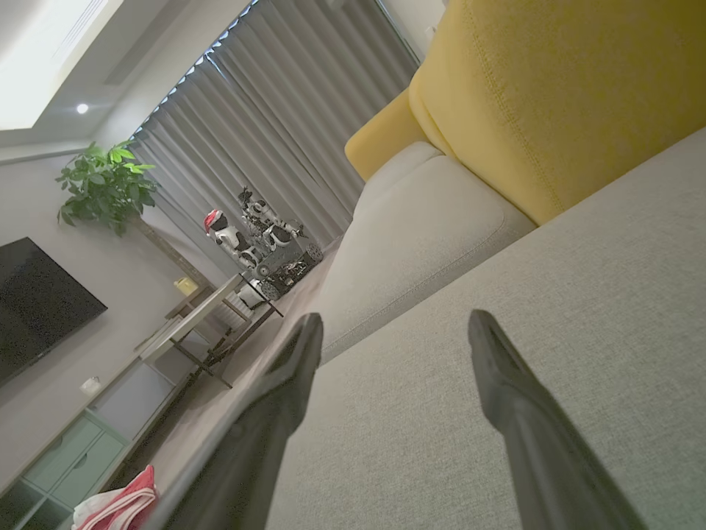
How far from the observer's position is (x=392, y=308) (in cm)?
66.0

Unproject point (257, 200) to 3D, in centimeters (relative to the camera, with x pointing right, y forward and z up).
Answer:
(-92.8, 374.1, 62.6)

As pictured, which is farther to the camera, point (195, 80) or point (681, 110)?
point (195, 80)

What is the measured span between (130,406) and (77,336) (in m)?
0.79

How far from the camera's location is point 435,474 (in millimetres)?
235

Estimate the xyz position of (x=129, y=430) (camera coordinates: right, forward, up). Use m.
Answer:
(-1.330, 2.187, -0.988)

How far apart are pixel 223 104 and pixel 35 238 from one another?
1.97m

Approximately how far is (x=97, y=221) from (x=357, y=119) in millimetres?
2541

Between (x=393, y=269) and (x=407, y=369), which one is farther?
(x=393, y=269)

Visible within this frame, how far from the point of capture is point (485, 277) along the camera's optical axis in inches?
16.25

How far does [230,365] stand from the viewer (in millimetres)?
2661

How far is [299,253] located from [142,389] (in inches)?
69.67

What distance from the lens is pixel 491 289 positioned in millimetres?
375

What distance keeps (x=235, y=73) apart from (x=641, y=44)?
12.698 feet

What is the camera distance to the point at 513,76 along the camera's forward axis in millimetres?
469

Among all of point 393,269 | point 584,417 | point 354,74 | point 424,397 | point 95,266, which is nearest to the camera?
point 584,417

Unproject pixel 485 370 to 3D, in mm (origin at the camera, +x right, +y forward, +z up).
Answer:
(33, 84, -26)

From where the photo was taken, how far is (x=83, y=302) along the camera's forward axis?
279.8 cm

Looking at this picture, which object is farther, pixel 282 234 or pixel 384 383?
pixel 282 234

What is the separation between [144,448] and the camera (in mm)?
2538

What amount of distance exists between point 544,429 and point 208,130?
433.5 centimetres

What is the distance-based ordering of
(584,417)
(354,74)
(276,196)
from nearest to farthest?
(584,417)
(354,74)
(276,196)

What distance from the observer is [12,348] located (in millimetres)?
2241
